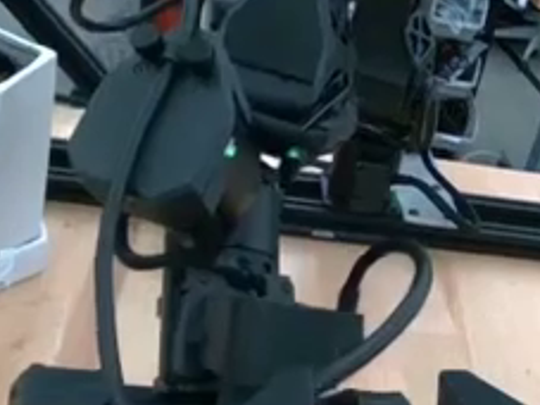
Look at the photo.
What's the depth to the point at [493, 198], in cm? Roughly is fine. Roughly 68 cm from the viewpoint.
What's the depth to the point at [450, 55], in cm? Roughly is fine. Roughly 215 cm from the viewpoint.
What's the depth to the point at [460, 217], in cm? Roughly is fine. Roughly 63 cm from the viewpoint.
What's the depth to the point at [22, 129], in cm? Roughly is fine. Roughly 46 cm from the viewpoint.
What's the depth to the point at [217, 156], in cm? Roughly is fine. Roughly 29 cm from the viewpoint.
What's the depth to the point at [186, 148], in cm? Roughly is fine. Roughly 29 cm from the viewpoint.
